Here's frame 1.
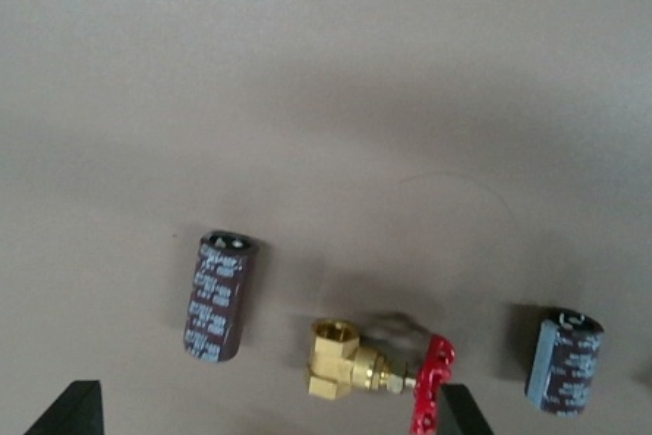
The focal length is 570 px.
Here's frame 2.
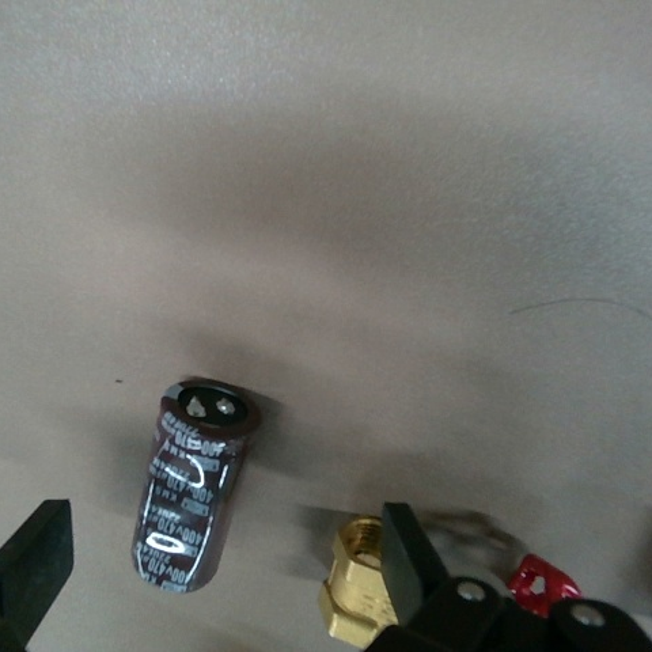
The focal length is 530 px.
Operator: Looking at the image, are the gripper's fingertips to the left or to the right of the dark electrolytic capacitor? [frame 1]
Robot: Right.
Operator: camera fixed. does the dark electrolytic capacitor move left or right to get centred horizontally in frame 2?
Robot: Right.
